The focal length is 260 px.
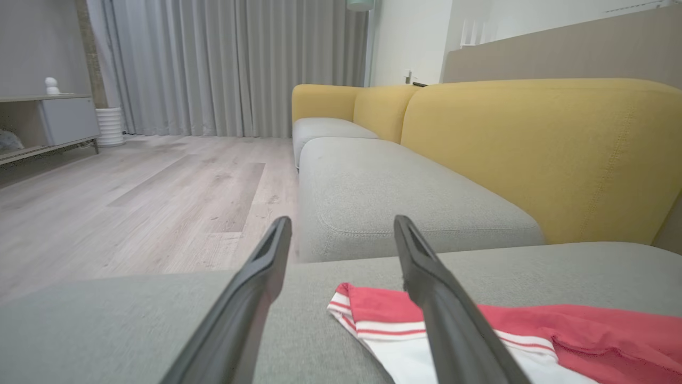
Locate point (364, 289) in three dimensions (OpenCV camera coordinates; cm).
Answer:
(2.4, 8.5, 25.7)

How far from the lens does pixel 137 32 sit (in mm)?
2737

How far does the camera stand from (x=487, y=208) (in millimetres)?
607

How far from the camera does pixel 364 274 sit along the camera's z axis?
1.080 feet

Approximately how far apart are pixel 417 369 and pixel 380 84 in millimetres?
2965

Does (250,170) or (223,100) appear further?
(223,100)

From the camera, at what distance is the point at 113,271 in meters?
0.832

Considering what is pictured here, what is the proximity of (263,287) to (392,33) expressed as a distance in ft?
9.439

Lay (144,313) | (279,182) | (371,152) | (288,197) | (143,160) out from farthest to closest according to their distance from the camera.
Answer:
(143,160), (279,182), (288,197), (371,152), (144,313)

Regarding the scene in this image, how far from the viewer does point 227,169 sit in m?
1.975

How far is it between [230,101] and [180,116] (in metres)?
0.644

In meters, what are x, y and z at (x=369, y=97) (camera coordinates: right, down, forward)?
(0.235, -0.868, 2.128)

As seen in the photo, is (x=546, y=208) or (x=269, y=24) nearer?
(x=546, y=208)

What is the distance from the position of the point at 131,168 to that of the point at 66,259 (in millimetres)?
1217

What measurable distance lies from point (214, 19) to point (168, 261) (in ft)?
10.038

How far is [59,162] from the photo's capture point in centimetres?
190.1

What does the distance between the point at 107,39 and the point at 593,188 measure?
13.725ft

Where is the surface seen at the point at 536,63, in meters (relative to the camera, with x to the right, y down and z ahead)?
(0.784, -0.562, 1.005)

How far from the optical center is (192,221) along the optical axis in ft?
3.881

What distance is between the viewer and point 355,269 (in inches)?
13.56

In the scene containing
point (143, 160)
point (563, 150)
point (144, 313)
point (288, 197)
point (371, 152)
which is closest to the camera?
point (144, 313)

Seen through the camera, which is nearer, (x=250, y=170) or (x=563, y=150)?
(x=563, y=150)

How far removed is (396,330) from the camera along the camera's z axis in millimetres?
219
